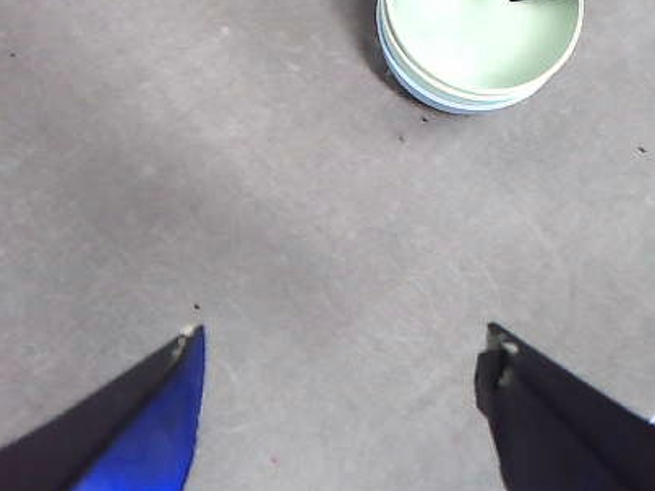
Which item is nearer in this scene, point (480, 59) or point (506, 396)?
point (506, 396)

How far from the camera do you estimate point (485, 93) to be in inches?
19.16

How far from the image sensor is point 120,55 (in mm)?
558

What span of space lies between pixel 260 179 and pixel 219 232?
50 mm

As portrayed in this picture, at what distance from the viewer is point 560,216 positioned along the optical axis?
1.756ft

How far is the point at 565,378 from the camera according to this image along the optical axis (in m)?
0.108

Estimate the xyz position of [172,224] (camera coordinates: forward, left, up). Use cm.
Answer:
(51.6, 10.8, 1.5)

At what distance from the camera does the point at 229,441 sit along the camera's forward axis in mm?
471

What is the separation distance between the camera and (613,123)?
0.564 meters

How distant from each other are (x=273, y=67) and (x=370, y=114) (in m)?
0.085

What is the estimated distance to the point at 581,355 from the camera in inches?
19.73

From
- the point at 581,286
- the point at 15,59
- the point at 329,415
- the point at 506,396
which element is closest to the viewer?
the point at 506,396

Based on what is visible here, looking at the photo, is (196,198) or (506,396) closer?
(506,396)

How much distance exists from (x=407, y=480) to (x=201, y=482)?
0.416 ft

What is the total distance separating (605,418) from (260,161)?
0.456 m

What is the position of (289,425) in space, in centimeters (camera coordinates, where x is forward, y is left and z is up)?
(47.6, 2.4, -11.4)

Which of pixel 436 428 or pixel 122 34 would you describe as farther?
pixel 122 34

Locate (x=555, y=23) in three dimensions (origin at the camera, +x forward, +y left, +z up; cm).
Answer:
(51.7, -16.3, 15.9)

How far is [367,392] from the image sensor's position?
485 millimetres

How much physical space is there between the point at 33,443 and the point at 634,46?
60.5cm

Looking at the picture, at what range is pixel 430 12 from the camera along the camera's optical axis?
0.558 meters

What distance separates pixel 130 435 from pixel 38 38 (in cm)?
53.3

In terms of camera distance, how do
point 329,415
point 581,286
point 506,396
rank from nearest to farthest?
1. point 506,396
2. point 329,415
3. point 581,286
